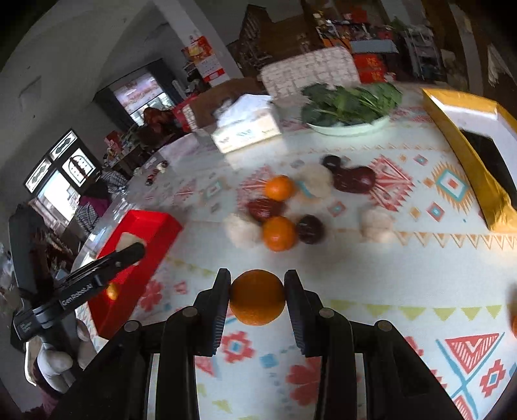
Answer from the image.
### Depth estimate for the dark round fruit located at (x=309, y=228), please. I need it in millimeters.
176 millimeters.

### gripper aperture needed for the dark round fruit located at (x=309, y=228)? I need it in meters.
0.026 meters.

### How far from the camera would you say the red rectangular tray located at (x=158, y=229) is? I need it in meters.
0.278 meters.

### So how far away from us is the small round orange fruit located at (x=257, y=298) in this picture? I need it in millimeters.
106 millimeters.

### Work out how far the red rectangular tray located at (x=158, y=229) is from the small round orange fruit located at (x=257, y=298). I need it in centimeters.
22.9 centimeters.

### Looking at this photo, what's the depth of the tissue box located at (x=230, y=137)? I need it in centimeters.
39.3 centimeters.

